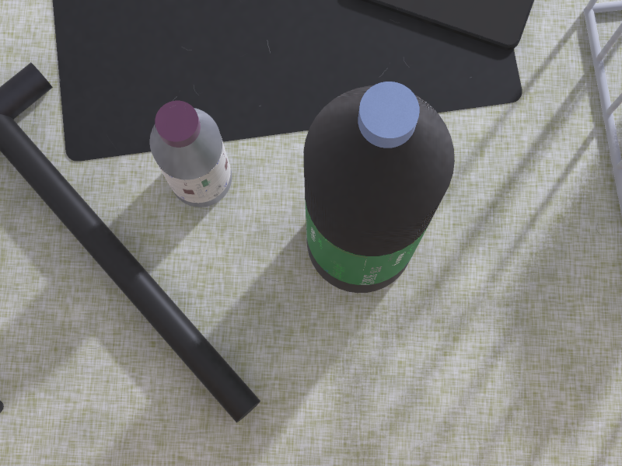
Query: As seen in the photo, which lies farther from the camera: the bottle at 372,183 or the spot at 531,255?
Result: The spot at 531,255 is the farther one.
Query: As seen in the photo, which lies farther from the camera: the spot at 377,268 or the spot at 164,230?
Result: The spot at 164,230 is the farther one.
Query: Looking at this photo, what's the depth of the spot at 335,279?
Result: Its depth is about 730 millimetres.
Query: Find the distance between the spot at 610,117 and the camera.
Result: Depth: 781 millimetres.
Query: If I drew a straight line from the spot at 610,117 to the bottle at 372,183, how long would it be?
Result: Estimated: 359 millimetres.
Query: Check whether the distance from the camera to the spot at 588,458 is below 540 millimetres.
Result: nope
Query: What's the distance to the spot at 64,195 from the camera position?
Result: About 752 millimetres.
